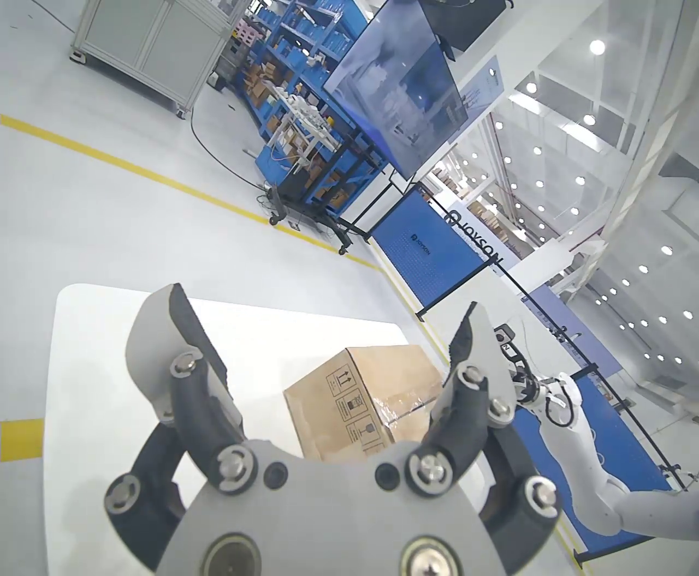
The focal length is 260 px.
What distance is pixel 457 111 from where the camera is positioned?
2443mm

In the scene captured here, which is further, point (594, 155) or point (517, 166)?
point (517, 166)

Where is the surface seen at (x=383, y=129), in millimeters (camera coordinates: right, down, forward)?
(424, -1420, 2228)

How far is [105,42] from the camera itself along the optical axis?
1.811m

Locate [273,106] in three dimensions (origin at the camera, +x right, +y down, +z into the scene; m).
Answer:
(-0.900, -2.760, 3.755)

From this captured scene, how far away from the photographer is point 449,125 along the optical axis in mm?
2534

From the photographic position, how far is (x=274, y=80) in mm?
3981

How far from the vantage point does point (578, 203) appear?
506.7 centimetres

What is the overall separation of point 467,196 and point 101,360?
692.1 cm

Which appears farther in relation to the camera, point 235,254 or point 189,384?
point 235,254

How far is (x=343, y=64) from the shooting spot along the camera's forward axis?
1.720 metres

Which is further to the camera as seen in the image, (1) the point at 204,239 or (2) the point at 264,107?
(2) the point at 264,107

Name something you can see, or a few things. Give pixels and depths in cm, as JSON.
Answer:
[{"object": "box", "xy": [372, 394], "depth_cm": 36.9}]

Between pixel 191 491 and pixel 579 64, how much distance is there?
5.606 metres

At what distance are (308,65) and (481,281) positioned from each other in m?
3.543

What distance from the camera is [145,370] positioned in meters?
0.078

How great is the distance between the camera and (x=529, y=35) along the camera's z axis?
227.0cm

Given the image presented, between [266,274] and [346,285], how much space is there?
983 mm
